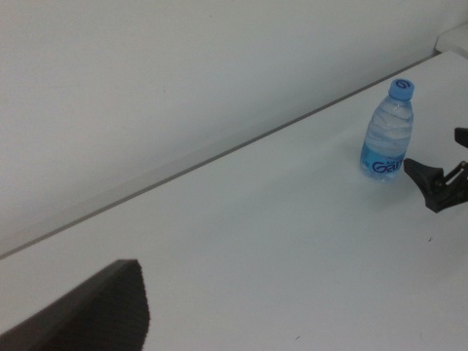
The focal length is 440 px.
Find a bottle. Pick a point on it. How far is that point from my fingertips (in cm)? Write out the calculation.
Where the fingertips would meet: at (315, 290), depth ≈ 11.9 cm
Bottle: at (388, 135), depth ≈ 61.9 cm
Ahead = object depth - fingertip depth = 61.9 - 11.9 = 50.0 cm
Right of the fingertips ≈ 11.9 cm
Down from the fingertips ≈ -8.8 cm
Straight-line distance = sqrt(ahead^2 + right^2 + down^2) = sqrt(50.0^2 + 11.9^2 + (-8.8)^2) = 52.1 cm
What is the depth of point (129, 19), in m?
0.532
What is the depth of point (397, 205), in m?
0.658
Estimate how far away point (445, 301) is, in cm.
55.8
